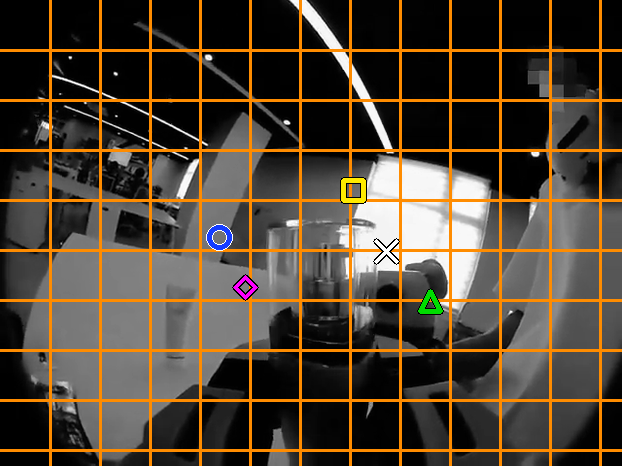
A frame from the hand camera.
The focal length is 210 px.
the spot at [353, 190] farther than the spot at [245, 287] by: 1.86 m
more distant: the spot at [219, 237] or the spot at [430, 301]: the spot at [219, 237]
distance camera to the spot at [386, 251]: 2.49 m
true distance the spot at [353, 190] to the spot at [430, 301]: 2.83 m
